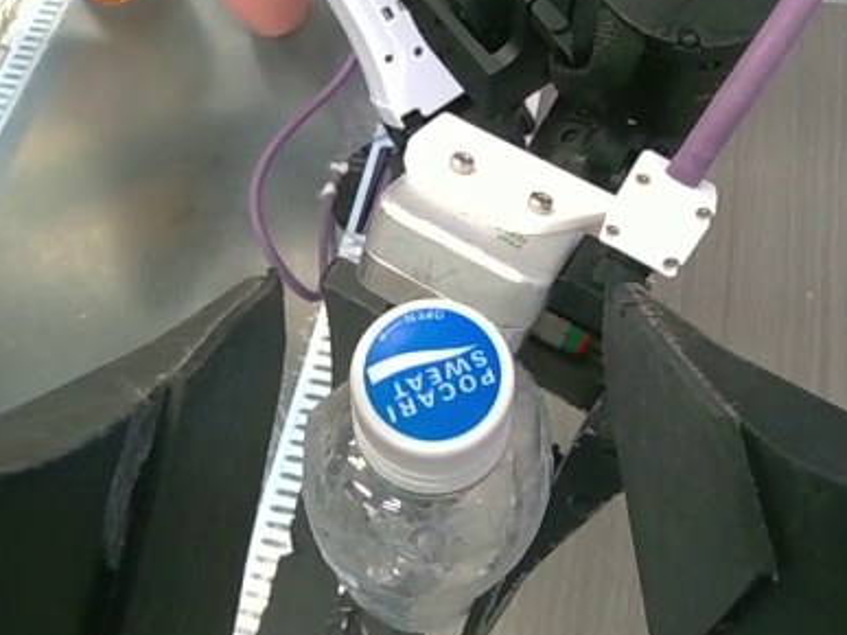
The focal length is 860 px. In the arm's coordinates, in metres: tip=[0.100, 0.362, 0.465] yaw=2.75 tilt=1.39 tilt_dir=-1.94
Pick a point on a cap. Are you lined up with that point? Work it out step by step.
Cap: pixel (432, 368)
Where the gripper would land if lowered vertically: (442, 307)
Offset right in the picture ≈ -0.002 m
Offset up in the picture ≈ -0.011 m
Picture right, in the arm's axes = (cos(yaw), sin(yaw)) = (cos(2.75), sin(2.75)) = (-0.924, 0.382)
Picture up, in the arm's axes = (-sin(yaw), cos(yaw)) = (-0.382, -0.924)
Move = offset right · picture right + offset up · picture up = -0.002 · (-0.924, 0.382) + (-0.011) · (-0.382, -0.924) = (0.006, 0.009) m
Target = tip + move = (0.100, 0.362) + (0.006, 0.009) = (0.106, 0.371) m
Length of the move = √(0.006² + 0.009²) = 0.011 m
Lined up (within 0.02 m)? 0.011 < 0.02, so yes
